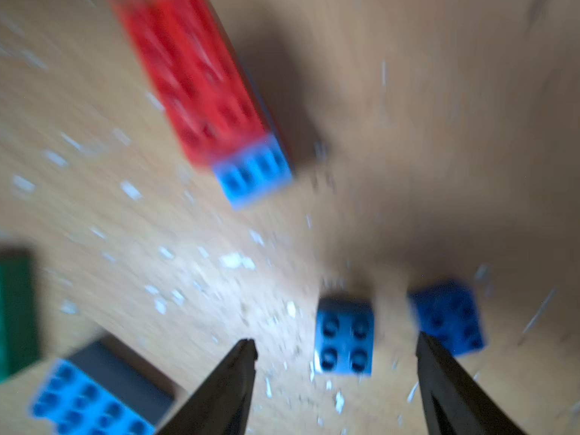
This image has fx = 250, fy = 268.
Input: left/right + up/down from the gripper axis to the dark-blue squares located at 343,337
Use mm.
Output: 7 millimeters right, 30 millimeters down.
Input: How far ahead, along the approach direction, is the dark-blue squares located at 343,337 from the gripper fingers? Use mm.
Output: 30 millimeters forward.
